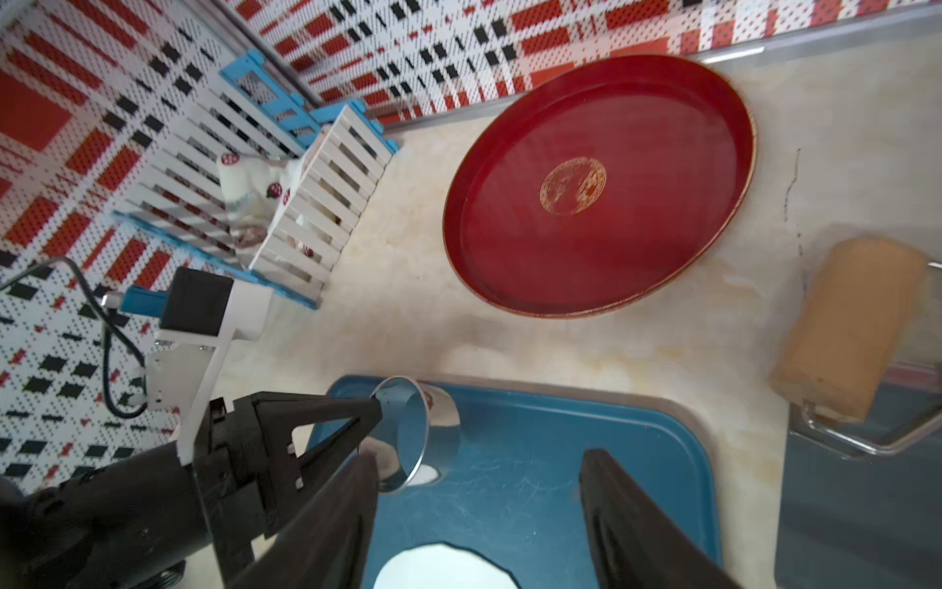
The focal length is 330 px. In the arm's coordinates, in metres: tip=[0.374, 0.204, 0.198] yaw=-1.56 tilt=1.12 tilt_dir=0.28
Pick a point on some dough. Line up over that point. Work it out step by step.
Dough: pixel (436, 565)
Where the gripper would land: (600, 506)
Offset right in the picture: about -0.134 m
Offset up in the picture: about -0.037 m
Picture right, in the arm's axes = (cos(yaw), sin(yaw)) = (cos(-1.56), sin(-1.56)) = (0.011, -1.000)
Picture up, in the arm's axes = (-sin(yaw), cos(yaw)) = (1.000, 0.011)
Move = offset right * picture right + offset up * picture up = -0.134 * (0.011, -1.000) + (-0.037) * (1.000, 0.011) = (-0.038, 0.134) m
Goal = tip + move = (0.374, 0.204) + (-0.038, 0.134) = (0.336, 0.338) m
Distance to move = sqrt((-0.038)^2 + 0.134^2) = 0.139 m
Lined up before moving (within 0.02 m)? 0.139 >= 0.02, so no
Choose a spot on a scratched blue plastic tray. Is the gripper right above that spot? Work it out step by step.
Scratched blue plastic tray: pixel (505, 508)
Where the gripper would land: (600, 506)
Offset right in the picture: about -0.072 m
Offset up in the picture: about 0.000 m
Picture right, in the arm's axes = (cos(yaw), sin(yaw)) = (cos(-1.56), sin(-1.56)) = (0.011, -1.000)
Picture up, in the arm's axes = (-sin(yaw), cos(yaw)) = (1.000, 0.011)
Move = offset right * picture right + offset up * picture up = -0.072 * (0.011, -1.000) + 0.000 * (1.000, 0.011) = (-0.001, 0.072) m
Goal = tip + move = (0.374, 0.204) + (-0.001, 0.072) = (0.373, 0.276) m
Distance to move = sqrt((-0.001)^2 + 0.072^2) = 0.072 m
Lined up (within 0.02 m)? 0.072 >= 0.02, so no
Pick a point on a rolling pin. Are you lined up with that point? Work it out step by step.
Rolling pin: pixel (858, 307)
Where the gripper would land: (600, 506)
Offset right in the picture: about 0.165 m
Offset up in the picture: about 0.086 m
Picture right, in the arm's axes = (cos(yaw), sin(yaw)) = (cos(-1.56), sin(-1.56)) = (0.011, -1.000)
Picture up, in the arm's axes = (-sin(yaw), cos(yaw)) = (1.000, 0.011)
Move = offset right * picture right + offset up * picture up = 0.165 * (0.011, -1.000) + 0.086 * (1.000, 0.011) = (0.088, -0.164) m
Goal = tip + move = (0.374, 0.204) + (0.088, -0.164) = (0.462, 0.040) m
Distance to move = sqrt(0.088^2 + (-0.164)^2) = 0.186 m
Lined up (within 0.02 m)? 0.186 >= 0.02, so no
